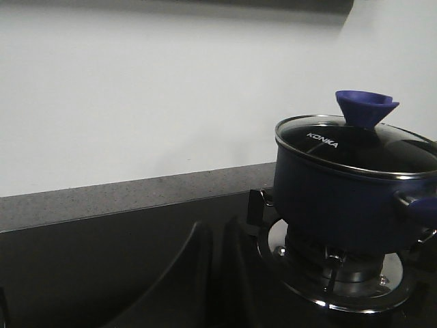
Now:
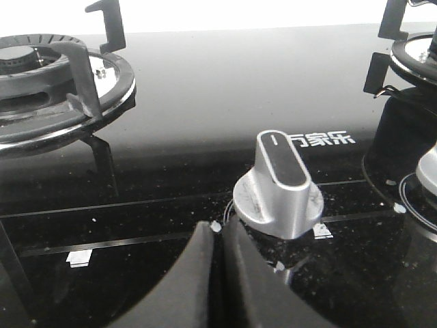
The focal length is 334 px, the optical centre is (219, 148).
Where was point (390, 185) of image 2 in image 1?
out of view
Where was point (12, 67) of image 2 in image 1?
out of view
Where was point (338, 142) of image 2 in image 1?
out of view
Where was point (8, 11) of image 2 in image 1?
out of view
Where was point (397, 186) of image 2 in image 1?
out of view
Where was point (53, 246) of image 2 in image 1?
out of view
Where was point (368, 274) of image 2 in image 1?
out of view
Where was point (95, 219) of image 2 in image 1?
out of view
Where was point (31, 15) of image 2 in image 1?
out of view
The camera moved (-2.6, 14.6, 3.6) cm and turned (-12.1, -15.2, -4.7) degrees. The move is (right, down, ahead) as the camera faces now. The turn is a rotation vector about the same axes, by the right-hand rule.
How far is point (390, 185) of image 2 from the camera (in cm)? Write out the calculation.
In image 1: out of view, so can't triangulate
Depth ≈ 19.2 cm
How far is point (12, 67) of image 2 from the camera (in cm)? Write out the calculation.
In image 1: out of view, so can't triangulate
Depth ≈ 26.3 cm
